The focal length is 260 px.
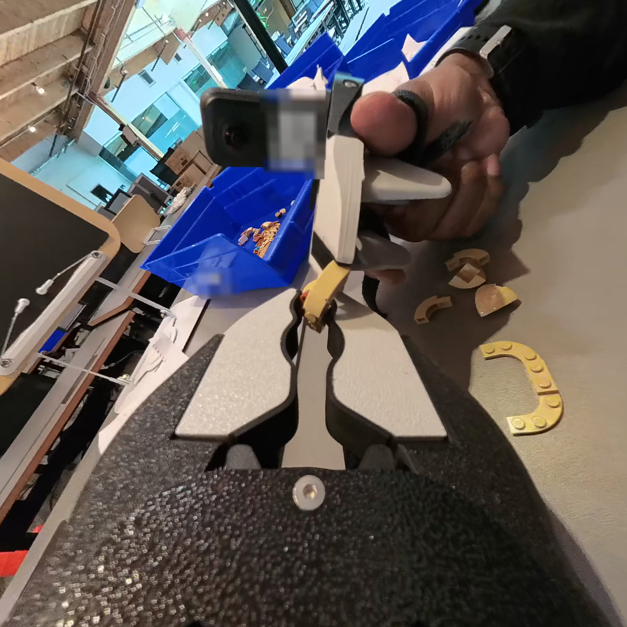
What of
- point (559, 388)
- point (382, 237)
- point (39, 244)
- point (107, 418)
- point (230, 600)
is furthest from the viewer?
point (107, 418)

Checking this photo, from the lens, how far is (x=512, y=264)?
17.0 cm

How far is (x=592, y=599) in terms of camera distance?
0.09m

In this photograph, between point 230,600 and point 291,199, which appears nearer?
point 230,600

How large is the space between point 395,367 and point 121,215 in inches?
81.13

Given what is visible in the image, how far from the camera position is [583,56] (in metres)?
0.17

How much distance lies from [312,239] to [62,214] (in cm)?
52.6

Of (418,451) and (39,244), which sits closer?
(418,451)

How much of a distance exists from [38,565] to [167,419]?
0.52m

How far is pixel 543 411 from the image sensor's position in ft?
0.40

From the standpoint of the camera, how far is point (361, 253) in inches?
5.63

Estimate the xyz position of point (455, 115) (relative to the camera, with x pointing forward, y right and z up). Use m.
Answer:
(0.143, 0.077, 0.108)

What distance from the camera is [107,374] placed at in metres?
1.41

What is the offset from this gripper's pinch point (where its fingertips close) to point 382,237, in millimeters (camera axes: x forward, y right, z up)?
(23, 44, 37)

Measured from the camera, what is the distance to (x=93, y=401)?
1.42 metres

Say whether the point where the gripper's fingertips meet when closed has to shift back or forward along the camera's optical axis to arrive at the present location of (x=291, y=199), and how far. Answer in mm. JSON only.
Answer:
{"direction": "forward", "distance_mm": 308}

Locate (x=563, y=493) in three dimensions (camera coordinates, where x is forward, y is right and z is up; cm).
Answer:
(10.7, 10.2, -7.4)

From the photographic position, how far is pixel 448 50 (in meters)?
0.17

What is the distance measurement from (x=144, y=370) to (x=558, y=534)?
1.732 feet

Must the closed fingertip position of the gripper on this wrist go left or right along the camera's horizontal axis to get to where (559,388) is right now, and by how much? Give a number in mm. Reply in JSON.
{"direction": "right", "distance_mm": 118}

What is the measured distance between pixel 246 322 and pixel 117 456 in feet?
0.18

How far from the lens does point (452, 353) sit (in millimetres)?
164

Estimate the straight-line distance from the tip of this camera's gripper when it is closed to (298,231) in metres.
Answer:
0.19

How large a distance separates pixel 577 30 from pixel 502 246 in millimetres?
134

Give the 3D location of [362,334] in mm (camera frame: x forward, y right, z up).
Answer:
(95, 18, -8)

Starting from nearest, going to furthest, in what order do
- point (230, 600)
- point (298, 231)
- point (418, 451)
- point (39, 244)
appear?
point (230, 600)
point (418, 451)
point (298, 231)
point (39, 244)

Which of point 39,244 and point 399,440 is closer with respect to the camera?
point 399,440
